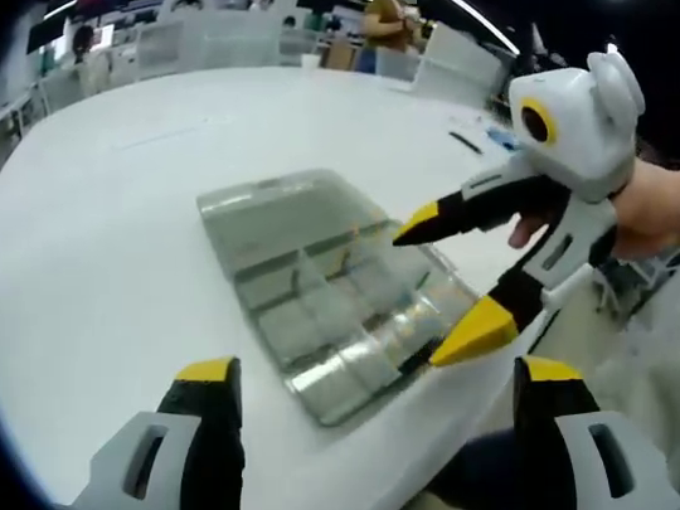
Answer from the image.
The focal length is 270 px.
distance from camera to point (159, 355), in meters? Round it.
roughly 0.16 m
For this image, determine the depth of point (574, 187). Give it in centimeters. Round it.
roughly 10 cm
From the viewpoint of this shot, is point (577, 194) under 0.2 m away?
yep
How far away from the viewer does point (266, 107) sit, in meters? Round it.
roughly 0.52 m
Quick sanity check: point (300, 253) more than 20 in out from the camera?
nope
